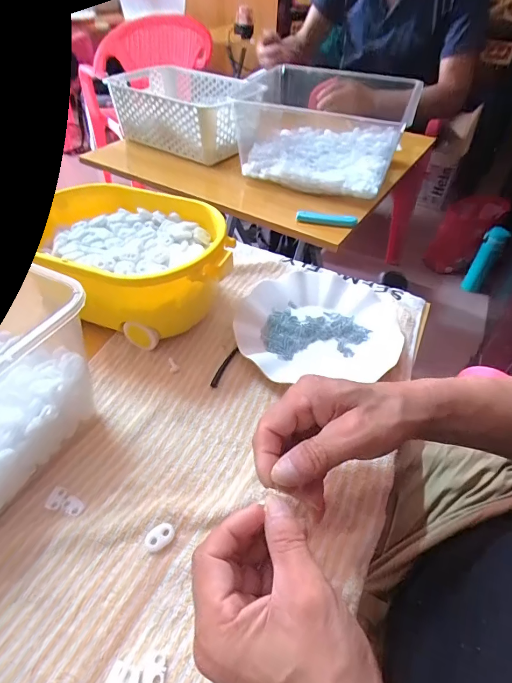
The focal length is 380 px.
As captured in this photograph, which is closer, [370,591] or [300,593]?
[300,593]

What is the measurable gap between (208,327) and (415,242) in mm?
1300

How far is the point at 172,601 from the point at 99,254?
33.6 cm

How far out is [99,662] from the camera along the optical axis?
0.797ft

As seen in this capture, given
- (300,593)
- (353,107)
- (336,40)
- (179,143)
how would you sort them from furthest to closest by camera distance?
(336,40) > (353,107) > (179,143) > (300,593)

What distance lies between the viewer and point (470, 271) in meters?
1.284

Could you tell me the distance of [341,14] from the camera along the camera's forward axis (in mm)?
1093

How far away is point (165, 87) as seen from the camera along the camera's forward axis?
2.863 ft

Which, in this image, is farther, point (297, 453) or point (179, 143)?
point (179, 143)

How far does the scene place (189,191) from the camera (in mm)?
696

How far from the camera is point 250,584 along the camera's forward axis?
0.234 metres

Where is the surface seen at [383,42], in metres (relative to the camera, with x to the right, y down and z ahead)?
(0.383, -0.900, 1.152)

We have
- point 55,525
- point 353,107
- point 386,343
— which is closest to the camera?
point 55,525

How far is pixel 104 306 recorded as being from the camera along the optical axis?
39.1cm

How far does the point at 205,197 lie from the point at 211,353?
37.8 centimetres

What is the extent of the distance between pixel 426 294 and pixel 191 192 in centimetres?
93.1

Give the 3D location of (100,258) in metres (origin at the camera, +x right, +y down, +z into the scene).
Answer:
(-0.168, -0.090, 0.414)

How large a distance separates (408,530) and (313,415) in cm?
19.4

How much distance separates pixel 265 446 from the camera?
10.38 inches

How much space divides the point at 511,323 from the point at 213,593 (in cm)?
90.1

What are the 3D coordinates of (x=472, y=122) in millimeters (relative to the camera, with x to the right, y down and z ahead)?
(923, -932, 1630)

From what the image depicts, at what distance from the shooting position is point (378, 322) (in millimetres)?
442

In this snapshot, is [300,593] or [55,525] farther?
[55,525]
